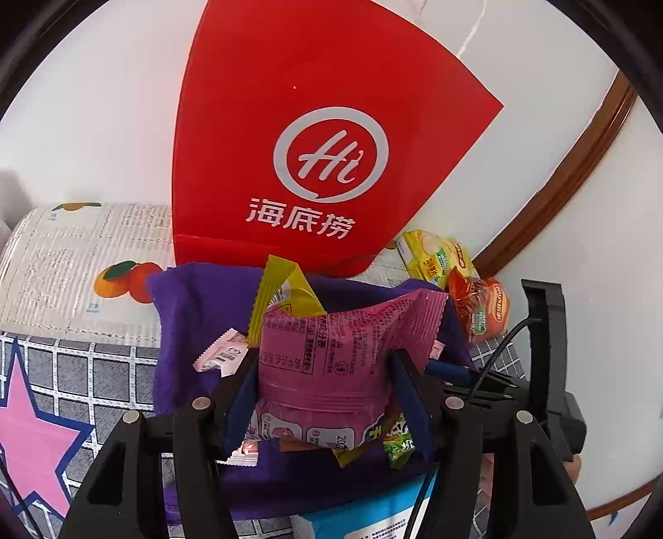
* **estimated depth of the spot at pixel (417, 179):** 196 mm
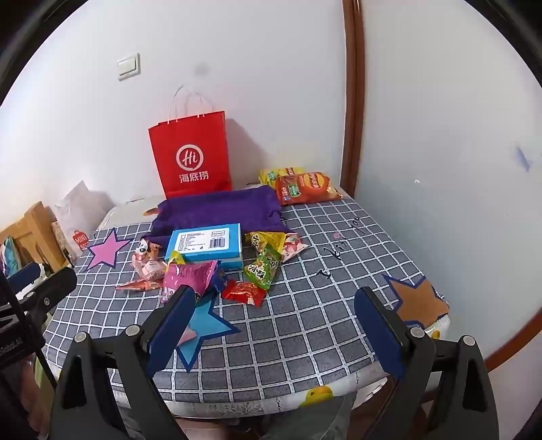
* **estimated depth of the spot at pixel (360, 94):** 603 mm
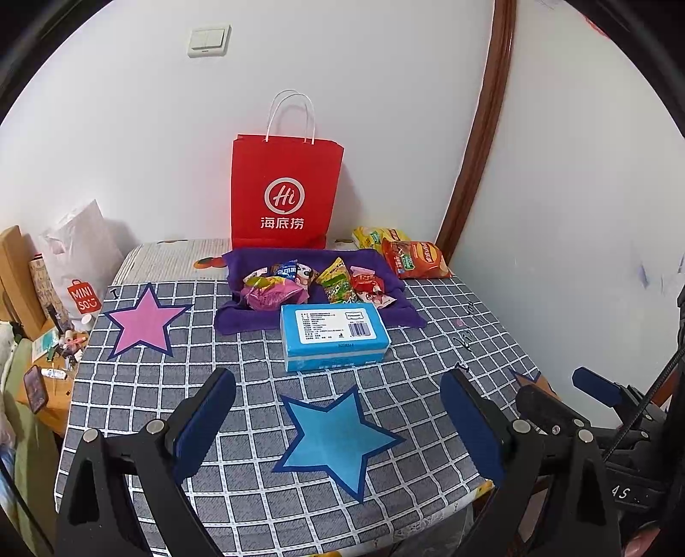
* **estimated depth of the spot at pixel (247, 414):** 305 mm
